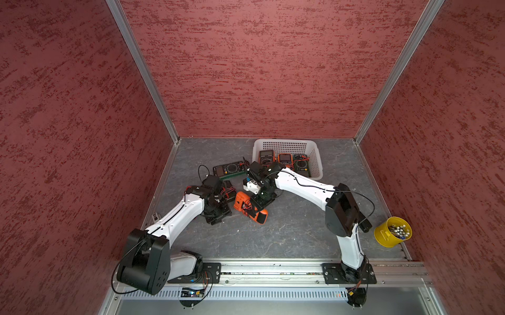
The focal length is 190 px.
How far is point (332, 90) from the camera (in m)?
1.007
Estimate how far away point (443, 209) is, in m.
0.694
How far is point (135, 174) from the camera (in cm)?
85.8
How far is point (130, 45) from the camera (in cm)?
81.4
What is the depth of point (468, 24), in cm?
61.4
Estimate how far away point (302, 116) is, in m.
1.142
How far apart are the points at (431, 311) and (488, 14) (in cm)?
99.6
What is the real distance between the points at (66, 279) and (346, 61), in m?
1.305
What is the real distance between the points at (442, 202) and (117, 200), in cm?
123.9
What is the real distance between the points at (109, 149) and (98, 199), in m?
0.187
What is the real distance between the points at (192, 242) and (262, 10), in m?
0.992
